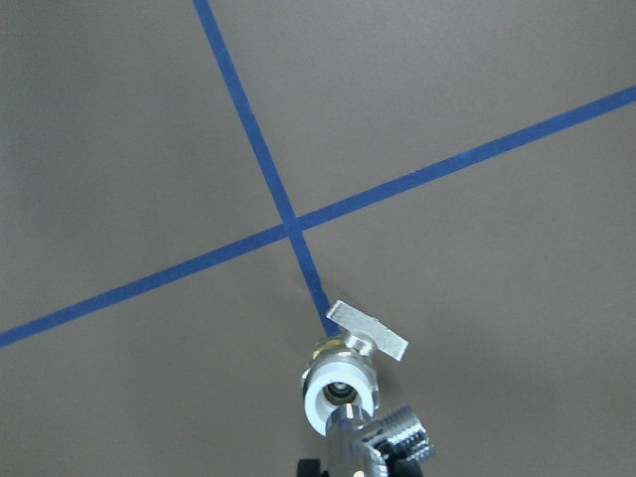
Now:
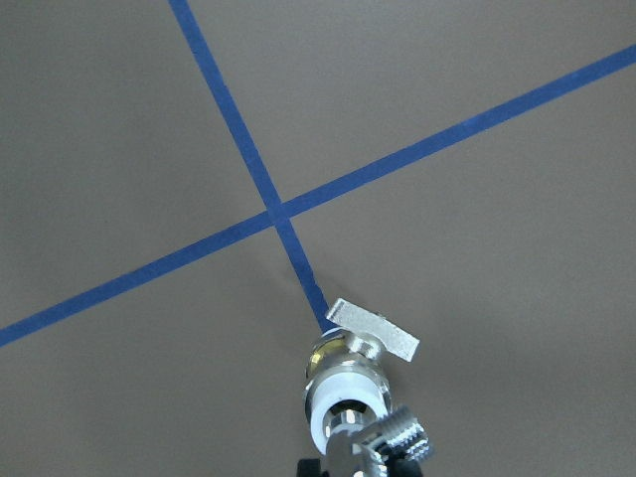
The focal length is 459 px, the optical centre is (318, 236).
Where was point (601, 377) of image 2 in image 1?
[580, 392]
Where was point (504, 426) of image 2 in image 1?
[487, 432]
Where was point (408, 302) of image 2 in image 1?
[404, 312]
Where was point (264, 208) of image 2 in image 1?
[280, 221]
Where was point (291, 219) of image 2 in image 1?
[303, 232]
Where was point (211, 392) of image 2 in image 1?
[224, 381]
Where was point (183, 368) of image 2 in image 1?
[201, 358]
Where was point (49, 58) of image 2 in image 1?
[106, 85]
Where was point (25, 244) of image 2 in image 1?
[74, 242]
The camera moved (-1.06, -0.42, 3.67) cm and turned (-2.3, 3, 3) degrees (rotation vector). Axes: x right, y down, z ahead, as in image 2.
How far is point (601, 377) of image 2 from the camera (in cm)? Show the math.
In image 1: (580, 392)
Lens distortion: small
Corrected for the turn = (580, 392) rotated by (2.3, -3, -3) degrees = (553, 355)
Shift in x = 553 - 601 = -48 px
Pixels from centre = 553 - 318 = 235 px
Depth = (focal length * move right - pixels from centre * move ahead) / shift = (459 * (-1.06) - 235 * 3.67) / (-48) = (-486.54 - 862.45) / (-48) = -1348.99 / (-48) = 28.1 cm
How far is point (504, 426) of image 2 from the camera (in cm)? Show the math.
In image 1: (487, 432)
Lens distortion: small
Corrected for the turn = (487, 432) rotated by (2.3, -3, -3) degrees = (467, 399)
Shift in x = 467 - 504 = -37 px
Pixels from centre = 467 - 318 = 149 px
Depth = (focal length * move right - pixels from centre * move ahead) / shift = (459 * (-1.06) - 149 * 3.67) / (-37) = (-486.54 - 546.83) / (-37) = -1033.37 / (-37) = 27.9 cm
